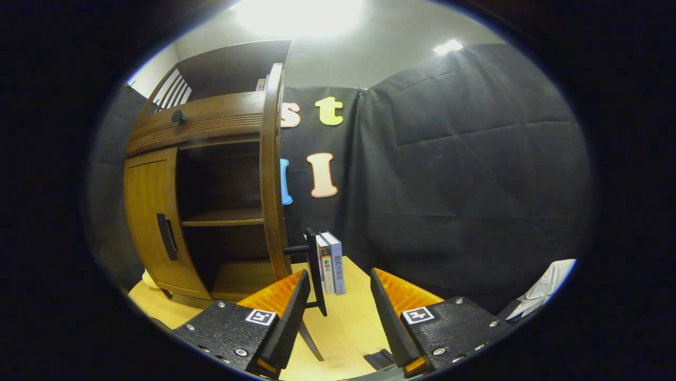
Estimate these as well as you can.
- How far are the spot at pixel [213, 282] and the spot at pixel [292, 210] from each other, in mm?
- ~725 millimetres
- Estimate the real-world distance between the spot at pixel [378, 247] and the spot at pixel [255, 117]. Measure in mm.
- ~838 millimetres
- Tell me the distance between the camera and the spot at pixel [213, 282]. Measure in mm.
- ~413 millimetres
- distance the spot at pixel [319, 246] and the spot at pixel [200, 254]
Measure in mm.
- ~642 millimetres
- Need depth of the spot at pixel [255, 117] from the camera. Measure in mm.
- ~339 millimetres
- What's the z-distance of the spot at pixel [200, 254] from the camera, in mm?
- ~579 millimetres
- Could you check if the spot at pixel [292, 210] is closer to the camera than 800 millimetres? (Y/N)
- N
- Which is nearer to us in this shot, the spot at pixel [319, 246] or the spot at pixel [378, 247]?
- the spot at pixel [319, 246]
